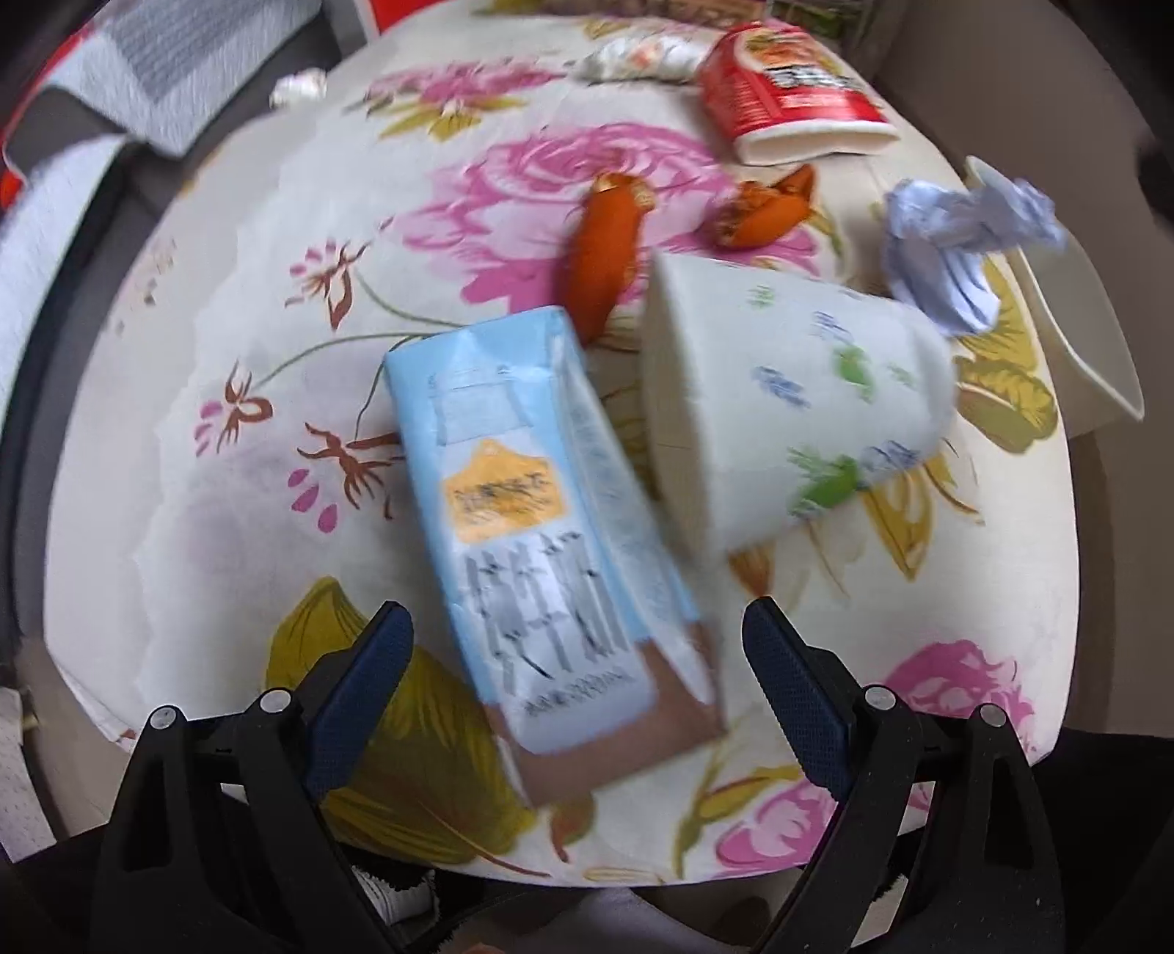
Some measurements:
Comparing the white paper cup and the long peel at 604,245, the more distant object is the long peel.
The estimated width of the pale blue carton is 5.2 cm.
The pale blue carton at 547,529 lies at a distance from the long peel at 604,245 of about 9.8 cm.
Checking the table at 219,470 against the pale blue carton, the one with less depth is the pale blue carton.
In camera coordinates, the curled peel at 763,209 has a depth of 13.9 cm.
